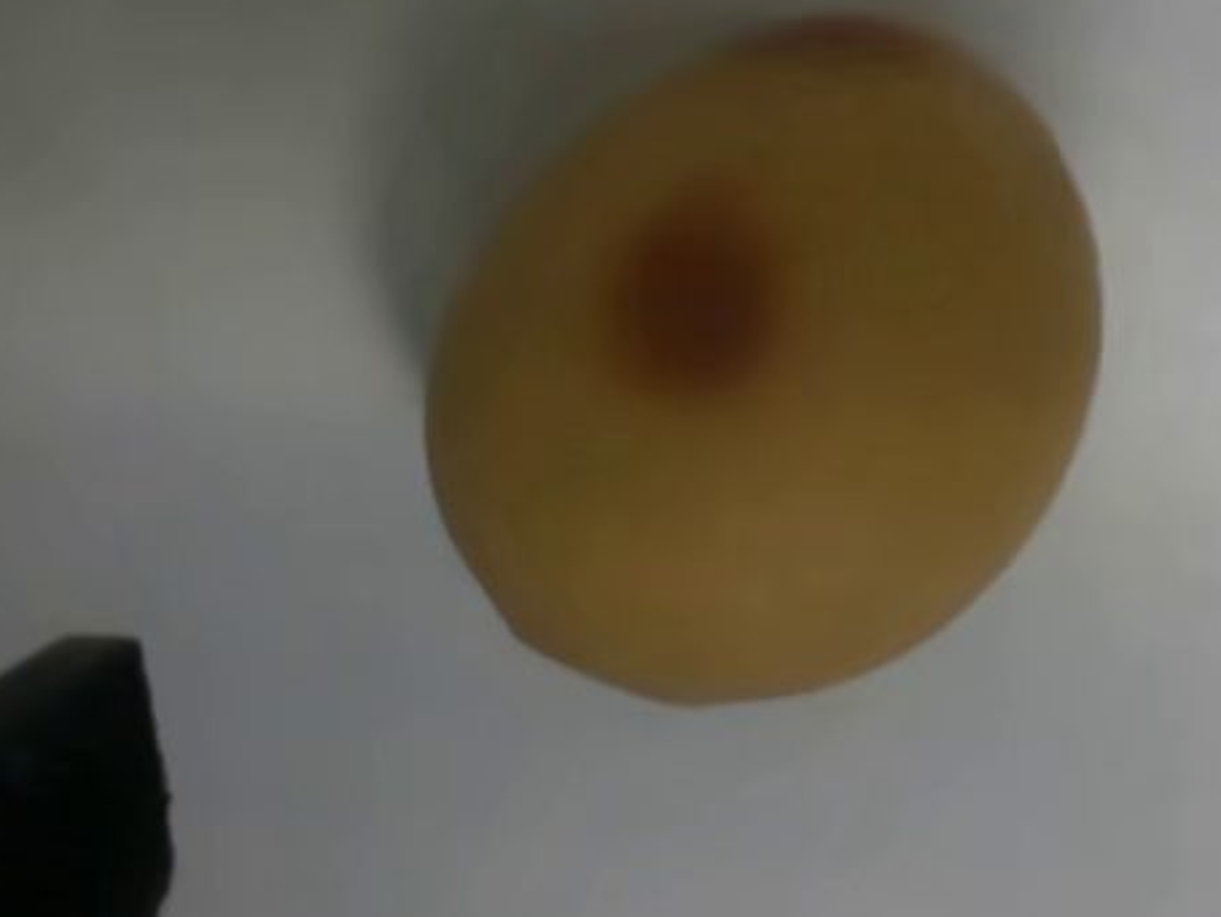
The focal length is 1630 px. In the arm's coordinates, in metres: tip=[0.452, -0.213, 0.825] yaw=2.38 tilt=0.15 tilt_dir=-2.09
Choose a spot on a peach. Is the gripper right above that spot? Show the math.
Peach: at (762, 369)
Going straight down, the gripper lands at: (836, 639)
Error right in the picture ≈ -0.007 m
Error up in the picture ≈ 0.024 m
Picture right, in the arm's axes = (cos(yaw), sin(yaw)) = (cos(2.38), sin(2.38)) = (-0.724, 0.690)
Picture up, in the arm's axes = (-sin(yaw), cos(yaw)) = (-0.690, -0.724)
Move = error right × picture right + error up × picture up = -0.007 × (-0.724, 0.690) + 0.024 × (-0.690, -0.724) = (-0.011, -0.022) m
Goal = tip + move = (0.452, -0.213) + (-0.011, -0.022) = (0.441, -0.235) m
Length of the move = √((-0.011)² + (-0.022)²) = 0.025 m
Lined up (within 0.02 m)? 0.025 ≥ 0.02, so no
